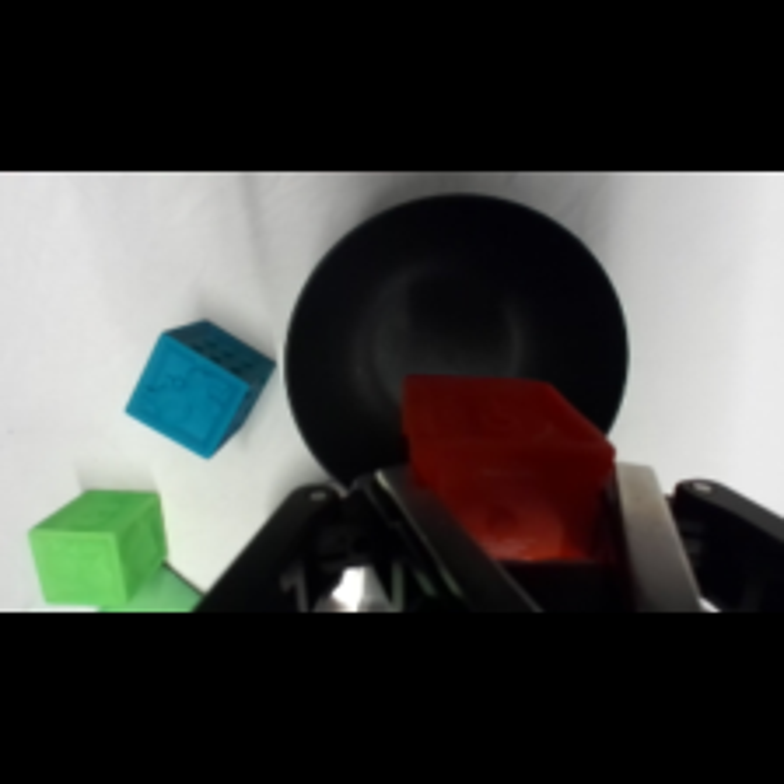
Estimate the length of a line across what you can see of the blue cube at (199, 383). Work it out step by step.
Real span ~ 6.7 cm
Opposite edges: (170, 435), (227, 338)
Span in pixels = sqrt((227 - 170)**2 + (435 - 338)**2) = 113 px
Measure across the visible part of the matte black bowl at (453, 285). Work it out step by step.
Real span ~ 16.8 cm
Opposite edges: (290, 363), (615, 293)
Span in pixels = sqrt((615 - 290)**2 + (363 - 293)**2) = 332 px
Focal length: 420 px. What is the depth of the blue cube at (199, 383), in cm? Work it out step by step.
Distance = focal length * real span / span in pixels = 420 * 6.7 / 113 = 24.9 cm
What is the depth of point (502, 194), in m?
0.251
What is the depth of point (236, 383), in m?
0.236
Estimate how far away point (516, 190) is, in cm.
25.0
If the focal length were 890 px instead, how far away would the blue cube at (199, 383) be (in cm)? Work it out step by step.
Distance = focal length * real span / span in pixels = 890 * 6.7 / 113 = 52.8 cm
